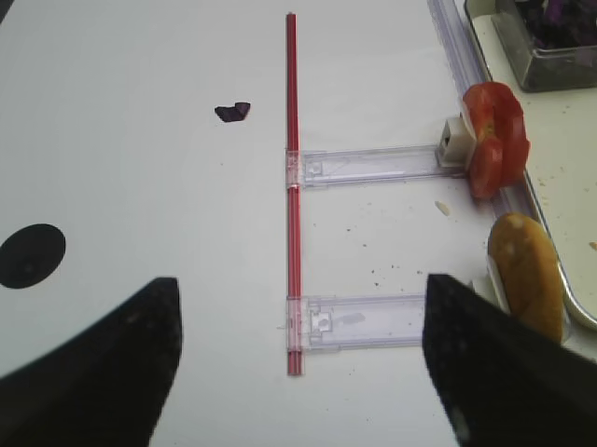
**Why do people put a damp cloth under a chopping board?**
It stops the board from sliding around while they cut.

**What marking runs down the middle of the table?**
A straight red stripe

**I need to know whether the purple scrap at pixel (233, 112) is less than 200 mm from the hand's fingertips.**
No

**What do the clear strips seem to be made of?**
Clear plastic

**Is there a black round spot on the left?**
Yes, there is

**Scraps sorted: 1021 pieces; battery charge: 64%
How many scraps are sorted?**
1021 pieces

